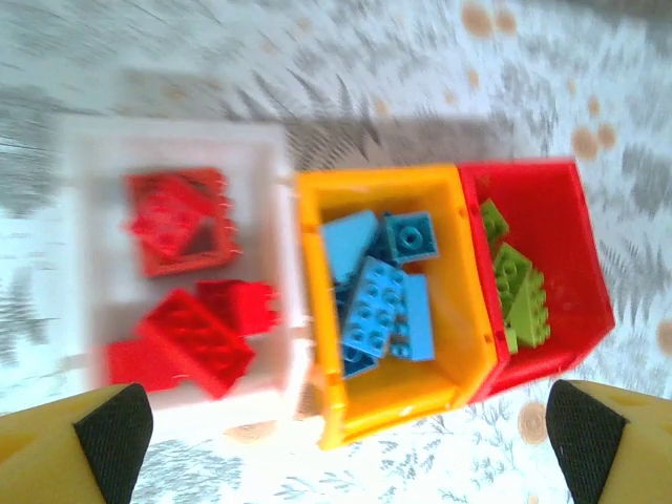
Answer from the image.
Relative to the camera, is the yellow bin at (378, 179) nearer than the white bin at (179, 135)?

No

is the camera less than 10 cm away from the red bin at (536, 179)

No

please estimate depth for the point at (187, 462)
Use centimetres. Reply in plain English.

The camera sees the point at (187, 462) at a depth of 27.0 cm.

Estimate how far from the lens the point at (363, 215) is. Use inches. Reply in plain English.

Relative to the camera, the point at (363, 215) sits at a depth of 12.0 in.

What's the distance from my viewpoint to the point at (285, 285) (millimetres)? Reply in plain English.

The estimated depth of the point at (285, 285) from the camera is 233 mm.

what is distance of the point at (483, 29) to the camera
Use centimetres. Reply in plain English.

From where the picture was taken, the point at (483, 29) is about 42.6 cm away.

